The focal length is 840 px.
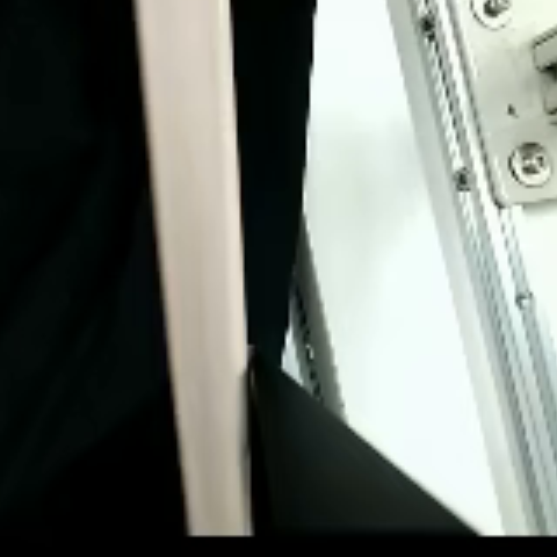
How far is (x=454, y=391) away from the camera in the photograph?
362 millimetres

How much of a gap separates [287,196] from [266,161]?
15 mm

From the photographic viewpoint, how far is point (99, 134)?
28.8 centimetres

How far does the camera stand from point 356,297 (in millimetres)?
350

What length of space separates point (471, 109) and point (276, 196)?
0.116m

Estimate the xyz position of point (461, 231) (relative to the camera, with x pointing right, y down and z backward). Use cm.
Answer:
(7.9, -2.1, -37.1)

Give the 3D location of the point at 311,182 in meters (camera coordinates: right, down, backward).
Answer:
(0.014, -0.040, -0.347)

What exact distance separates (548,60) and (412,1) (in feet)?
0.215

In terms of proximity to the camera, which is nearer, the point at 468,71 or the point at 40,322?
the point at 40,322

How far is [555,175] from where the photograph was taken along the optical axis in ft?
1.247

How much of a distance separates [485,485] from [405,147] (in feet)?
0.483

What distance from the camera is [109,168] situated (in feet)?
0.941

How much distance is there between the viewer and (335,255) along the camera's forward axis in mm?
348

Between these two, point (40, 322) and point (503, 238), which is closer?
point (40, 322)

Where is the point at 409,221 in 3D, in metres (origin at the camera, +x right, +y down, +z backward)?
(0.056, -0.025, -0.363)

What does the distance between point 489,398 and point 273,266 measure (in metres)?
0.123

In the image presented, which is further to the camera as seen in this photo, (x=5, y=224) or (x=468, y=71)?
(x=468, y=71)

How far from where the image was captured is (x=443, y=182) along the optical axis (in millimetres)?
372

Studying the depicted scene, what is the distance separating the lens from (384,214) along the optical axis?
1.177 ft

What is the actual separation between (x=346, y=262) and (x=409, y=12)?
0.118m

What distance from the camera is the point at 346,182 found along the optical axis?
354 millimetres
